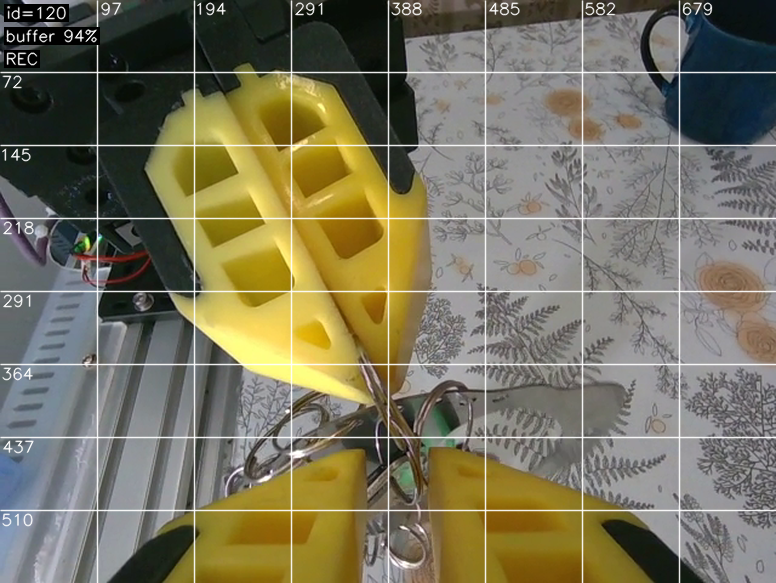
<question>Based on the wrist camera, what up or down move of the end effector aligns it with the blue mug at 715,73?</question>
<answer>2.8 inches up.</answer>
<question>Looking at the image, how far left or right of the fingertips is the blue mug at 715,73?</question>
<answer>9.3 inches right.</answer>
